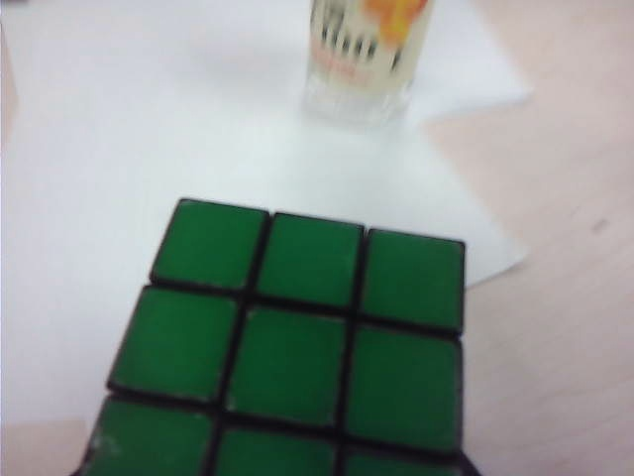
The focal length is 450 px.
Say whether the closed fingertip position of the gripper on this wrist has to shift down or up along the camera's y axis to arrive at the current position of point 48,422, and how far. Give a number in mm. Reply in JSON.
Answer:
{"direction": "down", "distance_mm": 34}

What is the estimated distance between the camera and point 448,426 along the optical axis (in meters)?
0.07

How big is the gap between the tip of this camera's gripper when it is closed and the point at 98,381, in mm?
125

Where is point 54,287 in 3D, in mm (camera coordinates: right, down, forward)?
(-123, 22, 205)

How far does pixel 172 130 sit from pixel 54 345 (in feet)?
0.43

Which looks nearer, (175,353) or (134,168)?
(175,353)

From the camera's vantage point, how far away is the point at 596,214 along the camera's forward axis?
0.25 meters

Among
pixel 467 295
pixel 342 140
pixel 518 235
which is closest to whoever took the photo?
pixel 467 295

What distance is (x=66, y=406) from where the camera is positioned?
18.0 centimetres

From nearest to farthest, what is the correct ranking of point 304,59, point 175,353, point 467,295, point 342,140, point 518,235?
point 175,353
point 467,295
point 518,235
point 342,140
point 304,59

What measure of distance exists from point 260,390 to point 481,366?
6.14 inches

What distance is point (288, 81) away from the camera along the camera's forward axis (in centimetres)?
28.8

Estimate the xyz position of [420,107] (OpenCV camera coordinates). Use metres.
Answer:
(0.060, -0.083, 0.284)

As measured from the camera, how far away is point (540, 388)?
0.645ft

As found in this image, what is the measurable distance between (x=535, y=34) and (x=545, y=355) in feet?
0.82

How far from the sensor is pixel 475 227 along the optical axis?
24.0 cm

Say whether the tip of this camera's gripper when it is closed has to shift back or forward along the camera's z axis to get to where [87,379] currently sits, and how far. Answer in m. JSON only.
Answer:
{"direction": "forward", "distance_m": 0.090}

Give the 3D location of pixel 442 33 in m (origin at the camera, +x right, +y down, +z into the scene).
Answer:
(0.084, -0.149, 0.326)

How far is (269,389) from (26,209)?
212 mm

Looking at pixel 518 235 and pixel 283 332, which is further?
pixel 518 235

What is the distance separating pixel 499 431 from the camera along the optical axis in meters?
0.19

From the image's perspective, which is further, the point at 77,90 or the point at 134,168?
the point at 77,90

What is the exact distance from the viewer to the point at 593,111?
295 millimetres

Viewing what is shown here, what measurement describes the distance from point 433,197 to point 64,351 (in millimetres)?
192

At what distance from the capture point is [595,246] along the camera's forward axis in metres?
0.24

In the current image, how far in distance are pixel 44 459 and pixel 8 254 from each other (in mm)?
97

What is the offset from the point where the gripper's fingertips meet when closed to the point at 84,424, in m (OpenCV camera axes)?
(-0.085, 0.035, 0.082)
